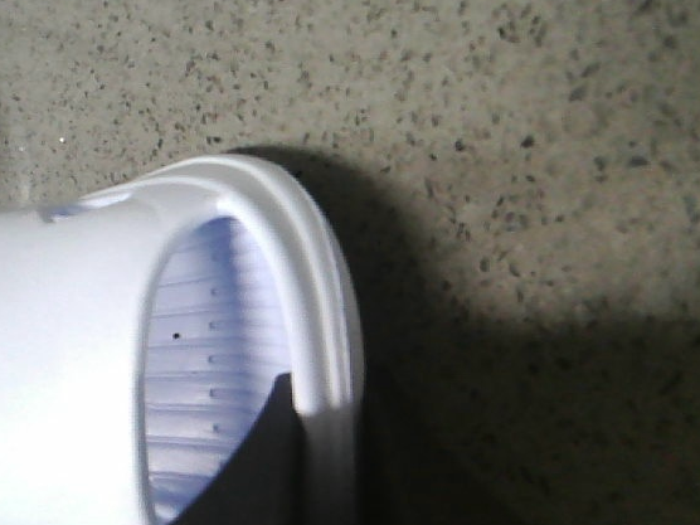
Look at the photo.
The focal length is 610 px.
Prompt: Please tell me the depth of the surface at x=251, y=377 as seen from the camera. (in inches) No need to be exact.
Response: 6 inches

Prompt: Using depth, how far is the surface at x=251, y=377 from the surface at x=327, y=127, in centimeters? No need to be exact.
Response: 6 centimeters

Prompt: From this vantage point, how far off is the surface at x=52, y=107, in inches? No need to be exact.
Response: 9 inches

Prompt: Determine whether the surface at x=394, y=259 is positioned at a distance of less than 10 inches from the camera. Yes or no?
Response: yes

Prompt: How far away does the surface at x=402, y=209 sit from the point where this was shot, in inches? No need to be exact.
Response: 5 inches

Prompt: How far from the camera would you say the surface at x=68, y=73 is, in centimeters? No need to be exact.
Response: 22 centimeters

